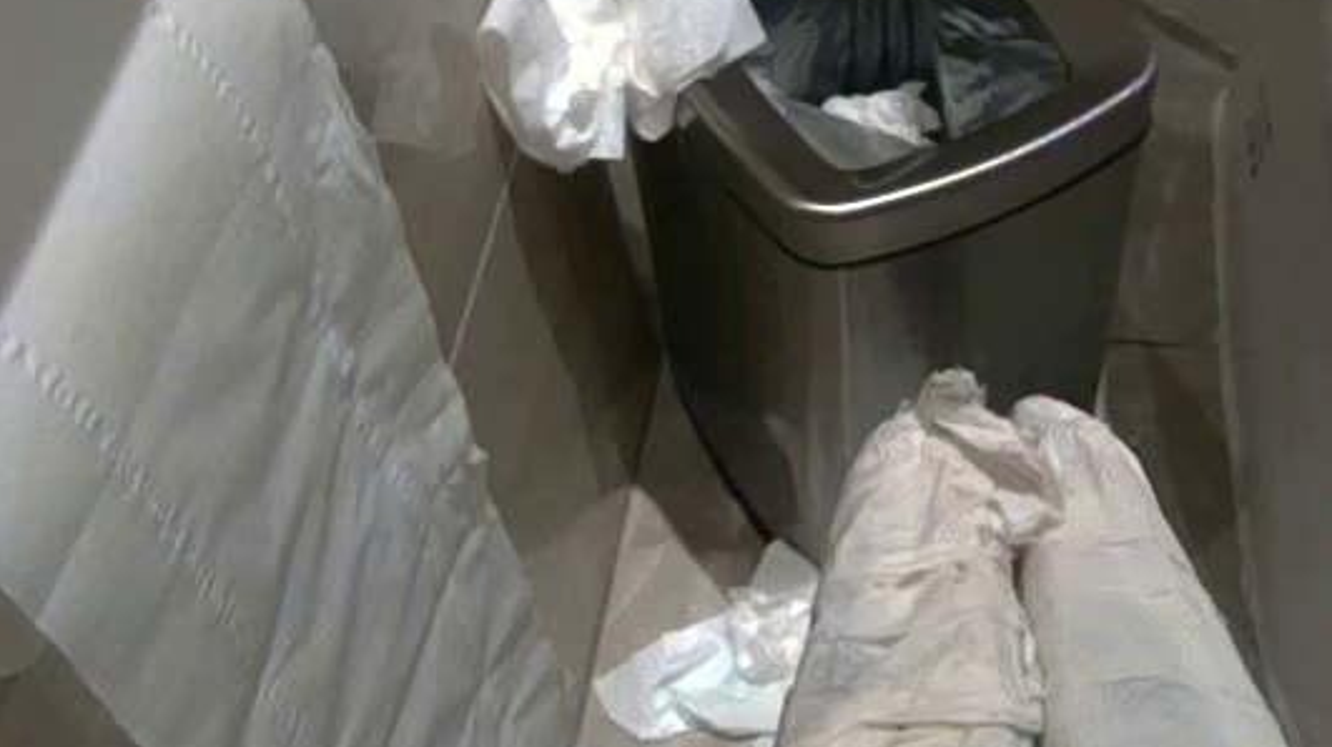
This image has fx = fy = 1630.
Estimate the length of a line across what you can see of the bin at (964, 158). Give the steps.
Real size ≈ 22.6 cm
Endpoints: (646, 214), (1148, 127)
Size in the image = √((1148 − 646)² + (214 − 127)²) = 509 px
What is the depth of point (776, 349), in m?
0.727
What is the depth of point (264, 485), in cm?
26.4
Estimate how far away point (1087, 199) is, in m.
0.665
